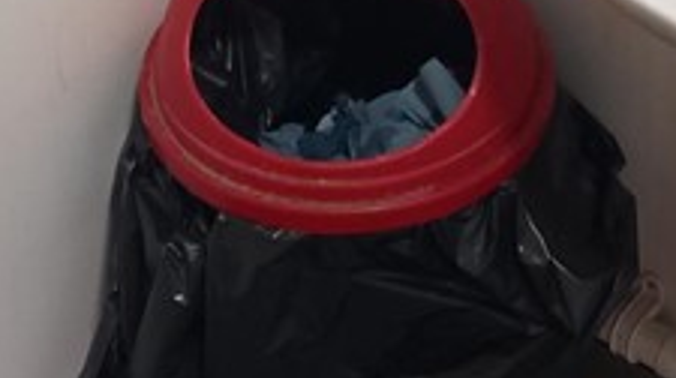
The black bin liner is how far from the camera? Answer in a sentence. The camera's distance to the black bin liner comes out to 1.87 meters.
